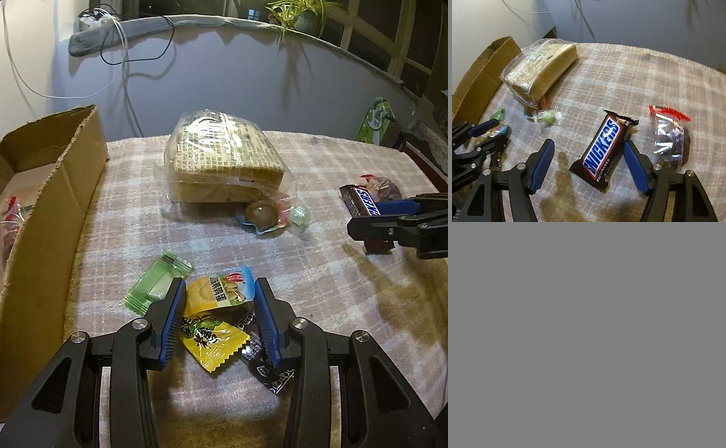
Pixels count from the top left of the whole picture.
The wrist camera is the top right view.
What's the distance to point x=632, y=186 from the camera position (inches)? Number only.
4
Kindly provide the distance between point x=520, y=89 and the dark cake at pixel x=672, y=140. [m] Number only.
0.17
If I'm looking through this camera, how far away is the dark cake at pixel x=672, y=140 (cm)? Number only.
9
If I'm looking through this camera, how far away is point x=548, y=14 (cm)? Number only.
53
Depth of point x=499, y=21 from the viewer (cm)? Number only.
31
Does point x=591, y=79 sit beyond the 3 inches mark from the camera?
yes
